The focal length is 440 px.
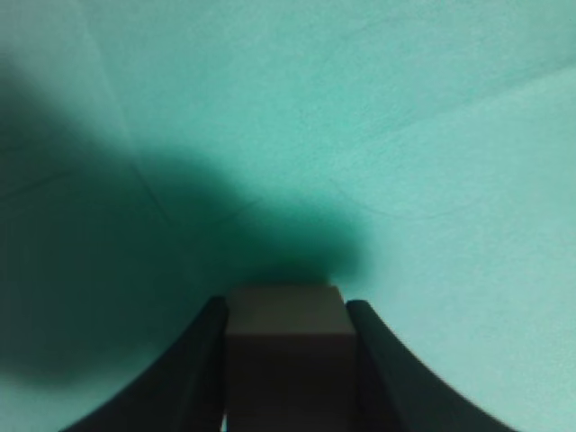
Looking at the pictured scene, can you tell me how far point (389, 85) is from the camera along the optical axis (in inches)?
5.16

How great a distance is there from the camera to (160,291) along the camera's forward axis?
0.433ft

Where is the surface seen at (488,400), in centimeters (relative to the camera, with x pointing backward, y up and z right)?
(-14.6, -6.6, 6.5)

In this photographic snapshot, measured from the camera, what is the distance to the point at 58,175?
12.6 centimetres

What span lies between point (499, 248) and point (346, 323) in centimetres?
6.3

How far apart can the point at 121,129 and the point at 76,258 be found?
4.0cm

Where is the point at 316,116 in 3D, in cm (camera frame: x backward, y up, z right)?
(-13.0, 2.4, 0.8)

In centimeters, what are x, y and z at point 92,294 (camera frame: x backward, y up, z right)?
(-13.0, -2.8, -5.8)

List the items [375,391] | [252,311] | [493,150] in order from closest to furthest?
[375,391]
[252,311]
[493,150]

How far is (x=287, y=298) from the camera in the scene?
0.12 m

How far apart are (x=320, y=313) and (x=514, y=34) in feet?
0.33

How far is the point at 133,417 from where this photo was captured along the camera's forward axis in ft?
0.22

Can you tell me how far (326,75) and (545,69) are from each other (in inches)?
2.66

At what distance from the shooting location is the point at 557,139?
0.14 m

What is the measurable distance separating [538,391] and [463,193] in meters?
0.07

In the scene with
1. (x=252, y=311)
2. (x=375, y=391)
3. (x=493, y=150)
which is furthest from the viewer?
(x=493, y=150)

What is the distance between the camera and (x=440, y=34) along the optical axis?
5.15 inches

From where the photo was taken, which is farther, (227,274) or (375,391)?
(227,274)

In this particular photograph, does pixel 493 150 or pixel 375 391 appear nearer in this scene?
pixel 375 391

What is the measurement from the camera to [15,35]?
0.12 meters

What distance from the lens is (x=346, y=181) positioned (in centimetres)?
13.3

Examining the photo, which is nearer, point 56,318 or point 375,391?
point 375,391

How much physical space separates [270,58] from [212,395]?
0.293ft
